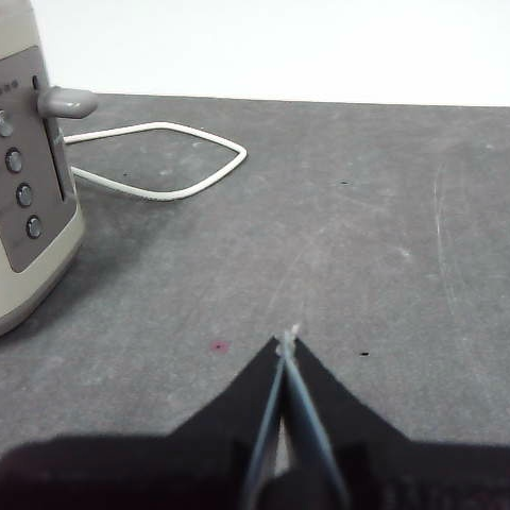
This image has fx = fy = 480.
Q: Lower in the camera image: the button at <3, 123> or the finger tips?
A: the finger tips
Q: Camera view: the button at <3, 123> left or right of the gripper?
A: left
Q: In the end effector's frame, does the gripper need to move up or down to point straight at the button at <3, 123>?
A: up
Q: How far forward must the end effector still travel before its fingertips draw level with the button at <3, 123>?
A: roughly 14.0 centimetres
